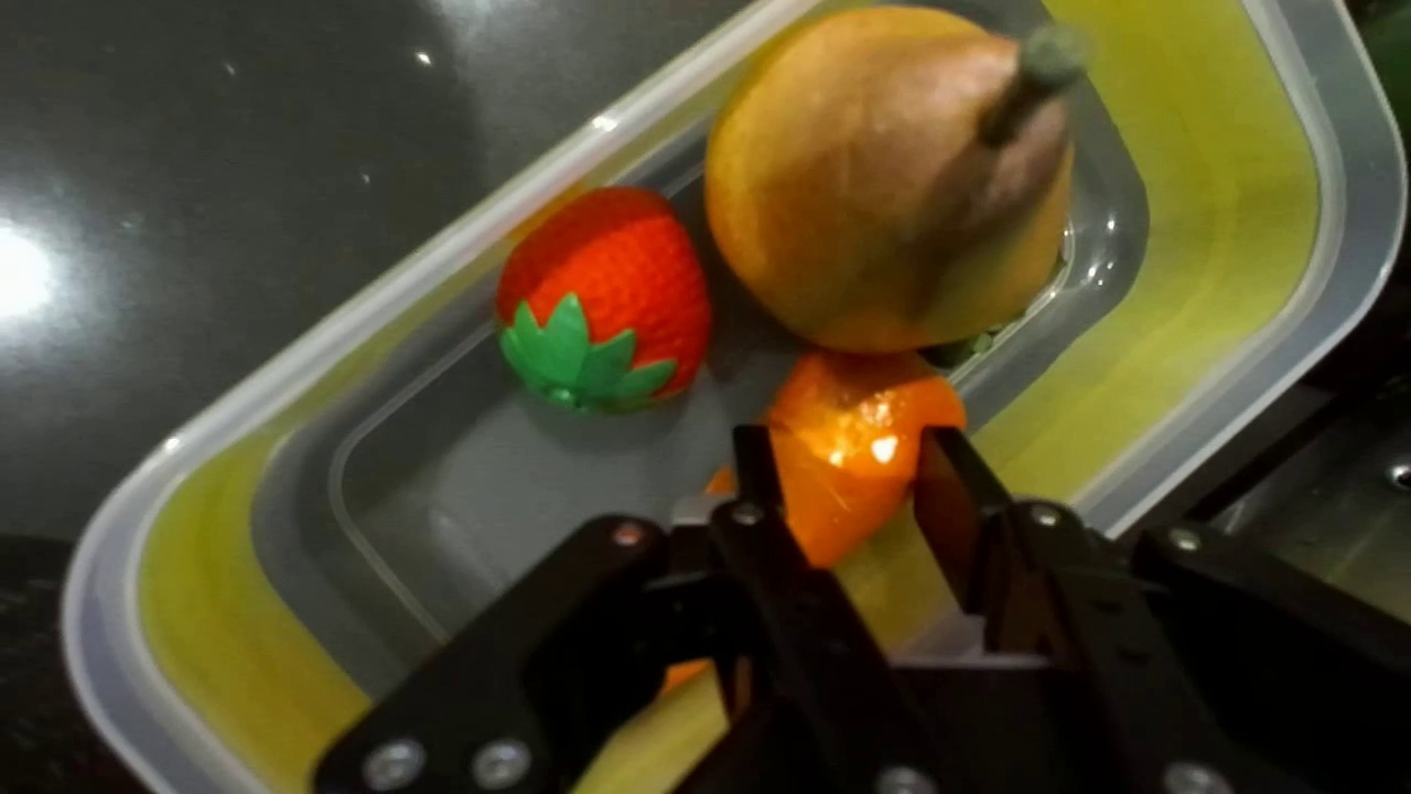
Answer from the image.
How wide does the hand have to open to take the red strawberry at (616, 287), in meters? 0.042 meters
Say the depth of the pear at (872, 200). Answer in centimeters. 13.1 centimeters
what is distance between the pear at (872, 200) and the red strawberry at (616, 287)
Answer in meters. 0.049 meters
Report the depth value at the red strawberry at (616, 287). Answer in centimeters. 15.1 centimeters
